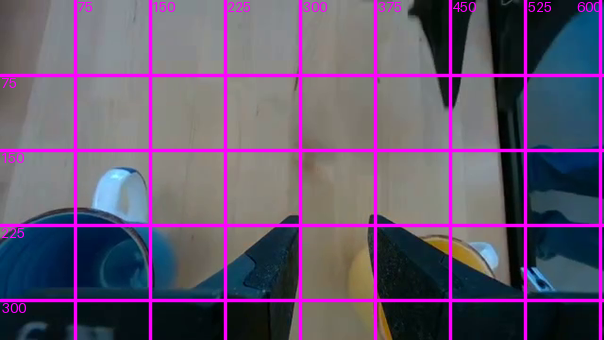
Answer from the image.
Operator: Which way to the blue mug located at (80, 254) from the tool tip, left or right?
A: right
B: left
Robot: B: left
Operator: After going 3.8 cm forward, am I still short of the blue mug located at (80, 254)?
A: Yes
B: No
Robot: A: Yes
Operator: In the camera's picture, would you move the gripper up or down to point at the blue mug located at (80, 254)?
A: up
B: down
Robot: B: down
